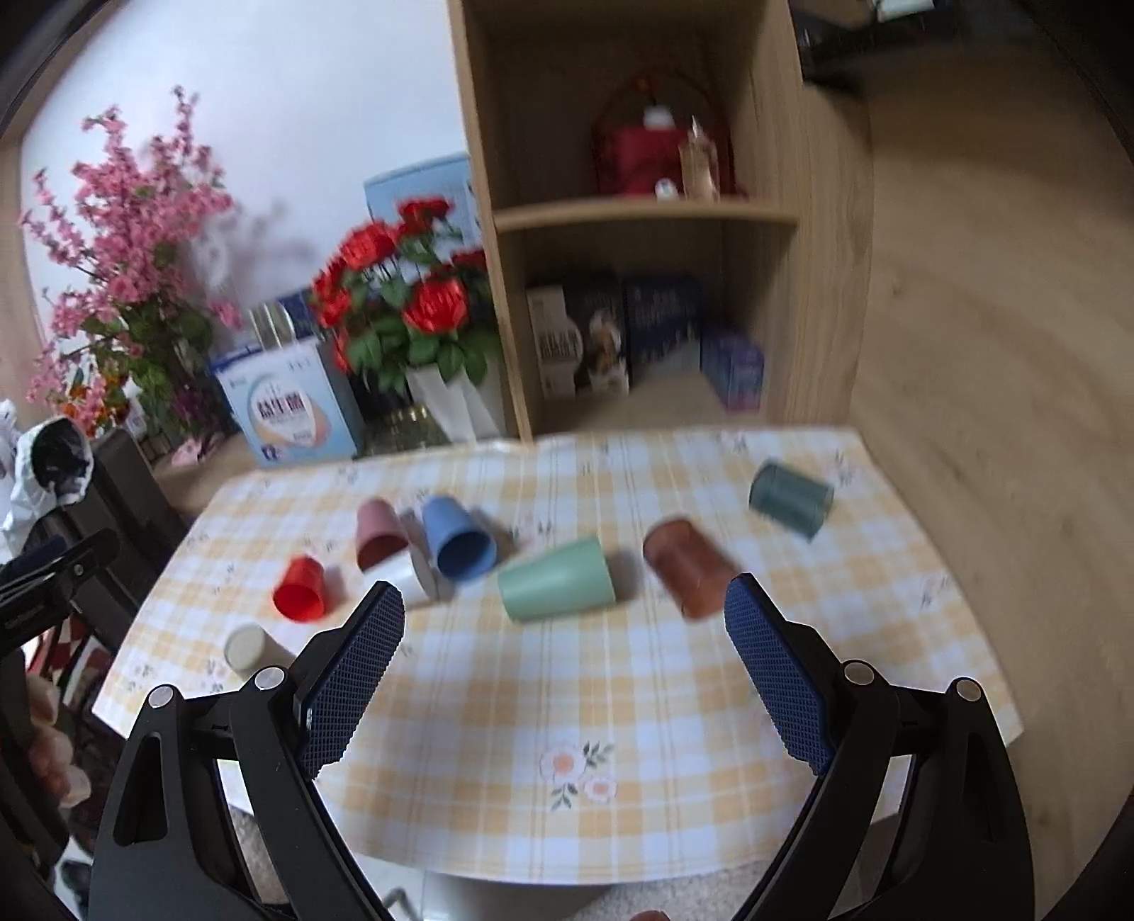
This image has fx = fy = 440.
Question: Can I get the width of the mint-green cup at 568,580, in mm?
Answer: 61

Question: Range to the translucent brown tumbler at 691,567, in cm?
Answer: 38.5

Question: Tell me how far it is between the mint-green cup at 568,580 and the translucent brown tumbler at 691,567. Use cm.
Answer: 11.4

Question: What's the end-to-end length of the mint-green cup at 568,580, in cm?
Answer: 10.3

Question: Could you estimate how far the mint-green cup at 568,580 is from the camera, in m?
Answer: 0.398

